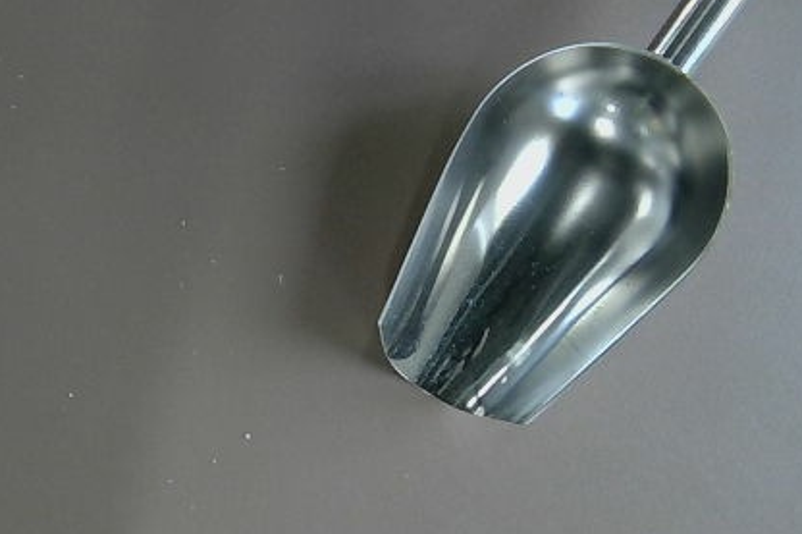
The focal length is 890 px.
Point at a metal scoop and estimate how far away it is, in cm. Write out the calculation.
Position in the image: (577, 199)
Edge pixels: (531, 61), (727, 159)
Size in the image = sqrt((727 - 531)**2 + (159 - 61)**2) = 219 px
Physical size ~ 7.7 cm
Depth = focal length * physical size / size in the image = 890 * 7.7 / 219 = 31.3 cm
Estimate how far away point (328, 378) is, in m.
0.350
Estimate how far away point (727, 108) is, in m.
0.356
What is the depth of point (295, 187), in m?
0.347
